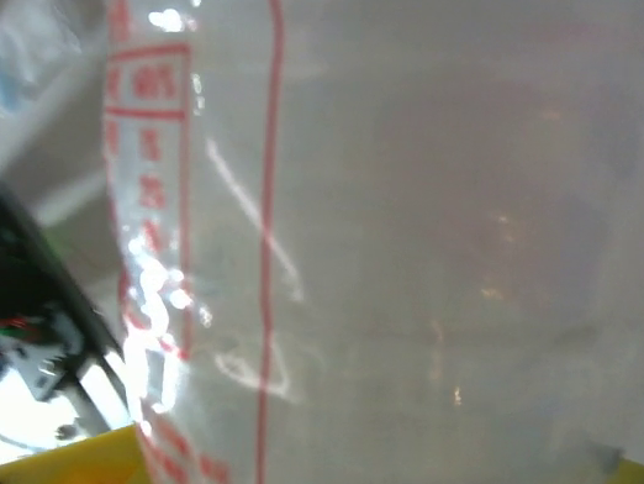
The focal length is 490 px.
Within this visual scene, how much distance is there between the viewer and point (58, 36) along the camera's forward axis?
1.446 ft

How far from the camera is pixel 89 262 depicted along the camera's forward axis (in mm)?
381

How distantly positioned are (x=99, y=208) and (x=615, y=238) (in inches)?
13.99

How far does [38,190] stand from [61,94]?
8.8cm

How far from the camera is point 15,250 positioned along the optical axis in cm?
41.0

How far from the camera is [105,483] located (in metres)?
0.069

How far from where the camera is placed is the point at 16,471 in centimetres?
6.5

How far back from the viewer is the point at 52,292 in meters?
0.389

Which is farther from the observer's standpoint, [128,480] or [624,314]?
[624,314]

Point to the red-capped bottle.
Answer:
(422, 272)

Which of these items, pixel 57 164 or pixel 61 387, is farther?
pixel 57 164

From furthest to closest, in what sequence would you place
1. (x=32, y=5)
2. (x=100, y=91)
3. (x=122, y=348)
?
1. (x=32, y=5)
2. (x=100, y=91)
3. (x=122, y=348)

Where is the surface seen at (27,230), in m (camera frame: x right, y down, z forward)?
(-0.256, -0.010, 0.418)

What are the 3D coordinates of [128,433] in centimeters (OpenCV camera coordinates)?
(-3.1, 3.1, 7.7)

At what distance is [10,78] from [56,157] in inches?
4.36

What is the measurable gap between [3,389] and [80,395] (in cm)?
9.4

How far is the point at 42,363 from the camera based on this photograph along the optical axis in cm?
37.4

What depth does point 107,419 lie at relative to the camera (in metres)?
0.347
